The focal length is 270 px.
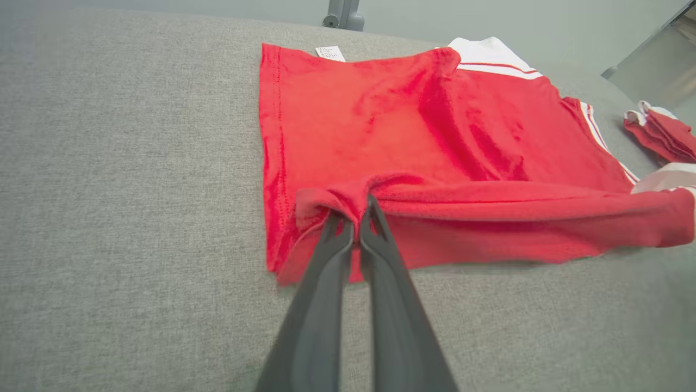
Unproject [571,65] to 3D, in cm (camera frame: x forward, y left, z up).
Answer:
(47.5, -41.4, 22.5)

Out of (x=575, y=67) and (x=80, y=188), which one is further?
(x=575, y=67)

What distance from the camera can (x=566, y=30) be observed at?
0.712 metres

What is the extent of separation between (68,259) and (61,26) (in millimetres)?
241

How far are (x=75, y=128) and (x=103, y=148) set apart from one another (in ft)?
0.097

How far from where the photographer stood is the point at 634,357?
0.651 ft

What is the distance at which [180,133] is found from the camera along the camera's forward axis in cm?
19.2

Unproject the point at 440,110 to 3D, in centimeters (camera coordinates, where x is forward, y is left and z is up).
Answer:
(24.4, -8.6, 7.0)

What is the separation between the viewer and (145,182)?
0.554 ft

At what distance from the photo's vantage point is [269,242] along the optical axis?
0.166m

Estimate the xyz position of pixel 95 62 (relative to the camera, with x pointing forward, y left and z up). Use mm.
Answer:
(210, 211, 104)

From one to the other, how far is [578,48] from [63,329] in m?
1.169

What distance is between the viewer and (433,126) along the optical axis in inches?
9.86

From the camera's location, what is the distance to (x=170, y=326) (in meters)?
0.137

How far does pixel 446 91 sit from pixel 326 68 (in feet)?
0.382

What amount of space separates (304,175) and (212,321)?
0.106 m

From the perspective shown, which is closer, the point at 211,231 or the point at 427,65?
the point at 211,231

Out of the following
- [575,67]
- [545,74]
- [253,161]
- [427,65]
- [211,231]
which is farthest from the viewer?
[575,67]

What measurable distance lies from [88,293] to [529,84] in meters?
0.466

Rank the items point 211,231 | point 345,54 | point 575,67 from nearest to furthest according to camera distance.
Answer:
point 211,231 → point 345,54 → point 575,67

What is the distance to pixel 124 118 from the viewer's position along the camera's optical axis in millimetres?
188

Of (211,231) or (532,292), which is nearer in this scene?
(211,231)

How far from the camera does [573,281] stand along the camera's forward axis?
0.690ft
